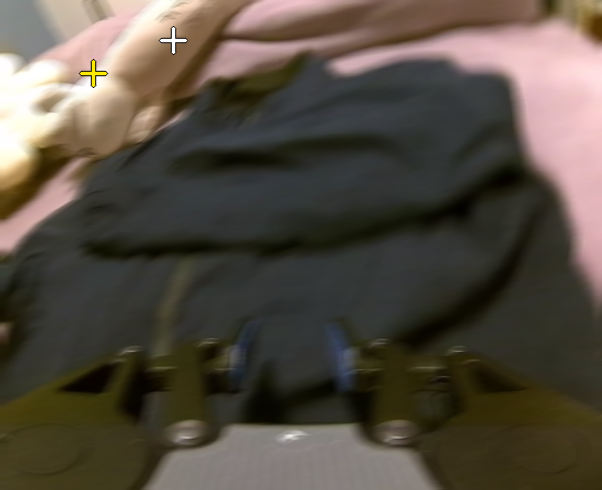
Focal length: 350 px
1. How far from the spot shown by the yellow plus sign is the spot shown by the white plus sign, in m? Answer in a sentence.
That's roughly 0.171 meters.
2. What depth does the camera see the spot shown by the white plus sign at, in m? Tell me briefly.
Depth: 0.507 meters.
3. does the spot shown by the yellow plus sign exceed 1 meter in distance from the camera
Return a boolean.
false
